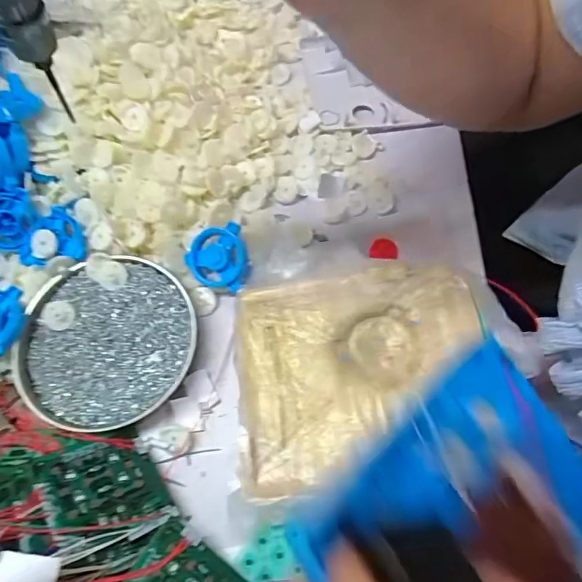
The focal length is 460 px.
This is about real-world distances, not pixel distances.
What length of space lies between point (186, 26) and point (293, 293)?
13.48 inches

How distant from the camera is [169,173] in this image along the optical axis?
0.391 metres

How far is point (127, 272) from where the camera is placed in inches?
14.51

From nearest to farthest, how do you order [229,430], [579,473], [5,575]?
[5,575]
[579,473]
[229,430]

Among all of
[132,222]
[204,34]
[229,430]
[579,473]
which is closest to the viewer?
[579,473]

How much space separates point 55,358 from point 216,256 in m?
0.150

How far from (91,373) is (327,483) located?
199 mm

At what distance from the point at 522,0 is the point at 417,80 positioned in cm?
11.1

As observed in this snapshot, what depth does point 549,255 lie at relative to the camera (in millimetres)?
414

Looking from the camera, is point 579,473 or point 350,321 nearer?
point 579,473

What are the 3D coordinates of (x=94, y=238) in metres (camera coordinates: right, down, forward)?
(-0.165, -0.044, 0.385)

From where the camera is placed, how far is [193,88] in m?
0.418

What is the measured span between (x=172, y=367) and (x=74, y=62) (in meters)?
0.286

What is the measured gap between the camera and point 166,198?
15.44 inches

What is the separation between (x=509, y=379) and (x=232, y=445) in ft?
0.641

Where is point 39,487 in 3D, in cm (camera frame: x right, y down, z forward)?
(-15.5, 12.1, 28.5)

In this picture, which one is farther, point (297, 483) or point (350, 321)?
point (350, 321)

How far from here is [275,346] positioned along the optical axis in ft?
1.121

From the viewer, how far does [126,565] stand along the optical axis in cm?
28.1

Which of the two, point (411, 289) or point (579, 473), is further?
point (411, 289)

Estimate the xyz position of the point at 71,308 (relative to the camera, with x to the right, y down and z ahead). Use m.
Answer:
(-0.177, 0.014, 0.371)

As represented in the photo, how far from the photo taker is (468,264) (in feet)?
1.221

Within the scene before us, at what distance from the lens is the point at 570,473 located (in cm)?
27.0
